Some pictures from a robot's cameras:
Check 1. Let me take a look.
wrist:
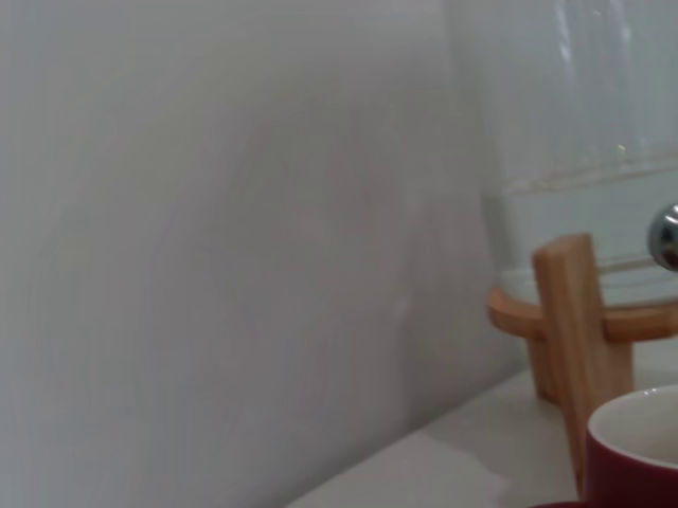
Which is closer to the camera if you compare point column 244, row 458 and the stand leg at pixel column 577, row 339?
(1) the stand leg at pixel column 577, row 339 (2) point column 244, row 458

(1)

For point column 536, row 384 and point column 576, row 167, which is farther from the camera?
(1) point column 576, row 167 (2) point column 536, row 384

(2)

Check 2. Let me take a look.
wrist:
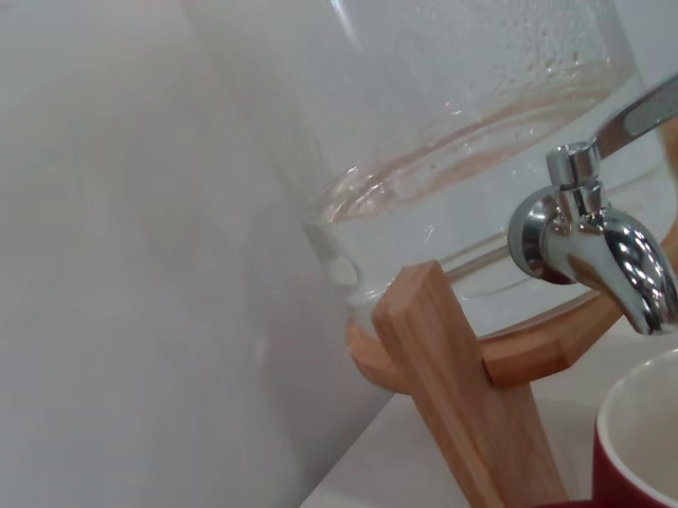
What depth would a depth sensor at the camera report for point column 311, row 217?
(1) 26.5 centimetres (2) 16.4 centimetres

(1)

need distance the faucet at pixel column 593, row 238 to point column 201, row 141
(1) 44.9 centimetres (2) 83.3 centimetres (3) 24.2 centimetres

(3)

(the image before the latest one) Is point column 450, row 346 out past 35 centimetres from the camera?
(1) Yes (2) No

(1)

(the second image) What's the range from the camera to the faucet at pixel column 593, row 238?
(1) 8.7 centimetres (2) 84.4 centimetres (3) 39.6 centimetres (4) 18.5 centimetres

(4)

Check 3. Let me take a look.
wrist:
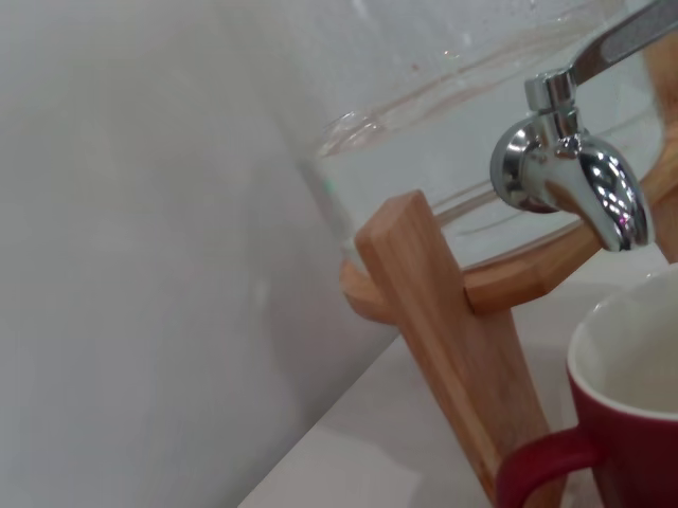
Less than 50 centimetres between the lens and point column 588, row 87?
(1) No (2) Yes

(2)

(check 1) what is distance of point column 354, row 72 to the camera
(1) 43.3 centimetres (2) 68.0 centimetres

(1)

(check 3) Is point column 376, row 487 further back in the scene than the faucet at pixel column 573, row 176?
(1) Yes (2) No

(1)

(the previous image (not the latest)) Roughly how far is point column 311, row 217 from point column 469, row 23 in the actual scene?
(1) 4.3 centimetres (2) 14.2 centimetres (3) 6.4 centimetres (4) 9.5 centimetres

(4)

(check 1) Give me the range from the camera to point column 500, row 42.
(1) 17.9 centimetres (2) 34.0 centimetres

(2)

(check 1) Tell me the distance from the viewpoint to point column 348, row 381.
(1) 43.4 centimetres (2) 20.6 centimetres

(1)

